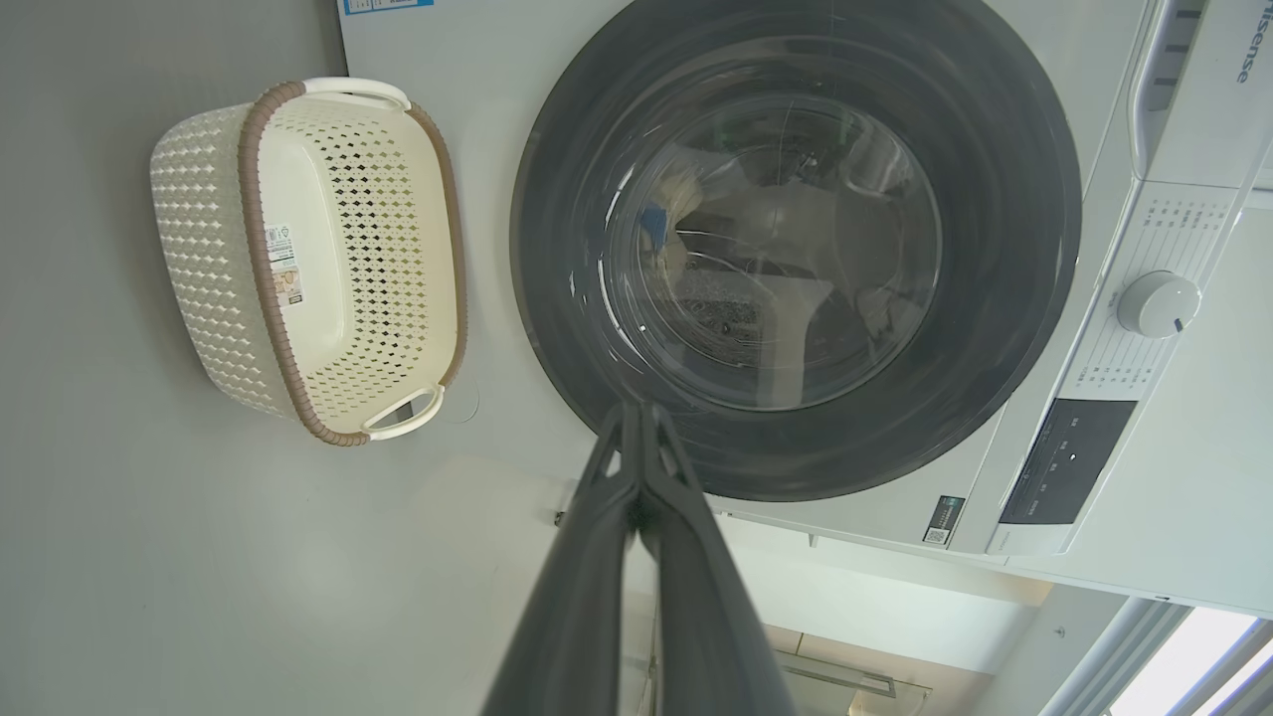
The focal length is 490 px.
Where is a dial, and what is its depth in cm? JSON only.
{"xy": [1160, 299], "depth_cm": 37.6}
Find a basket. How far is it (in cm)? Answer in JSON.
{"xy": [302, 185], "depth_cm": 48.9}
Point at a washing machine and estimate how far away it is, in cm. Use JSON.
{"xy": [846, 217], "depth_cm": 44.7}
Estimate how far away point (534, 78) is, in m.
0.44
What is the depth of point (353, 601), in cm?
63.4
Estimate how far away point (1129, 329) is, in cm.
39.7
